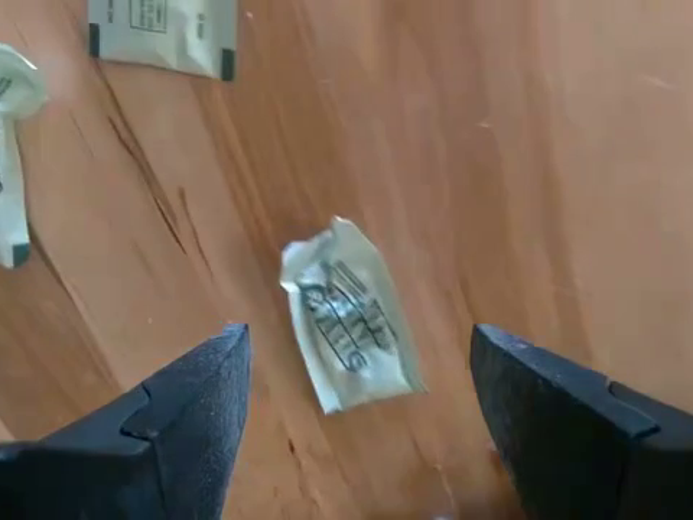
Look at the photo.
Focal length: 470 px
From the lens, the spot at pixel (227,179) is about one hundred twenty-one millimetres away.
Weighing the spot at pixel (182,465) against the spot at pixel (26,233) for camera distance, the nearer is the spot at pixel (182,465).
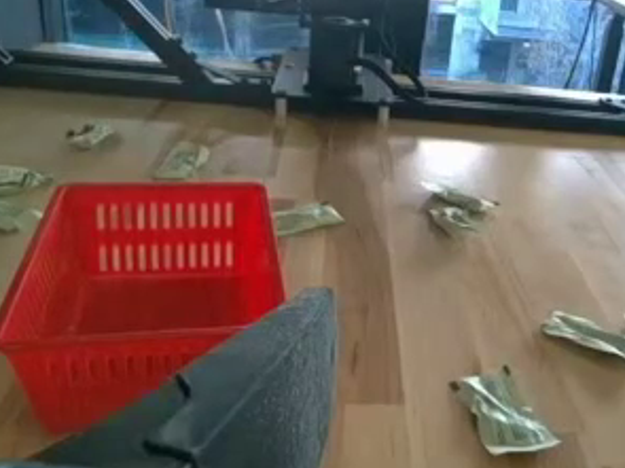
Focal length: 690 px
From the lens, the spot at pixel (490,151) is about six hundred fifty-nine millimetres away.
Weighing the spot at pixel (32,51) against the spot at pixel (441,200) for camera distance, the nearer is the spot at pixel (441,200).
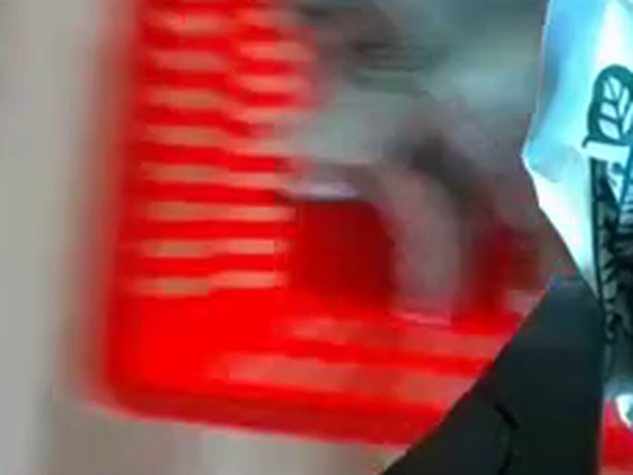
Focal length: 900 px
From the lens, the spot at pixel (313,175) is about two hundred four millimetres away.
Weighing the spot at pixel (344,230) against the spot at pixel (106,423) for camera distance, the nearer is the spot at pixel (344,230).
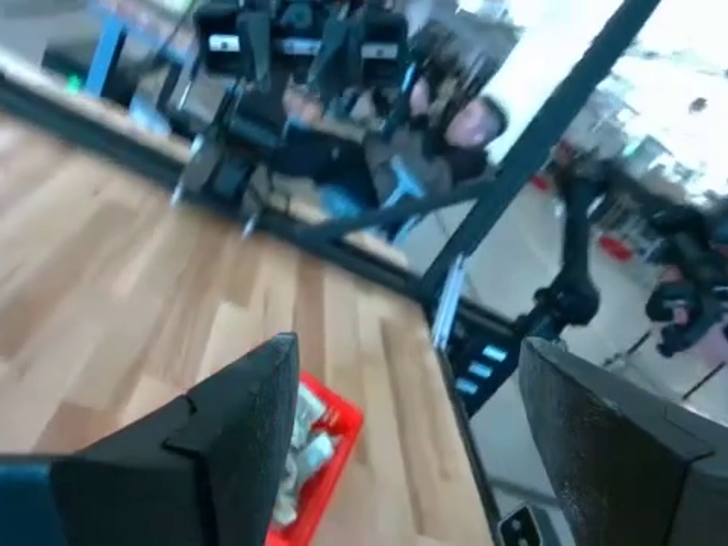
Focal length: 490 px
From the lens, the spot at pixel (710,143) is about three thousand one hundred forty-nine millimetres away.
Weighing the spot at pixel (128,238) against the spot at pixel (470,135) for camera distance, the nearer is the spot at pixel (128,238).
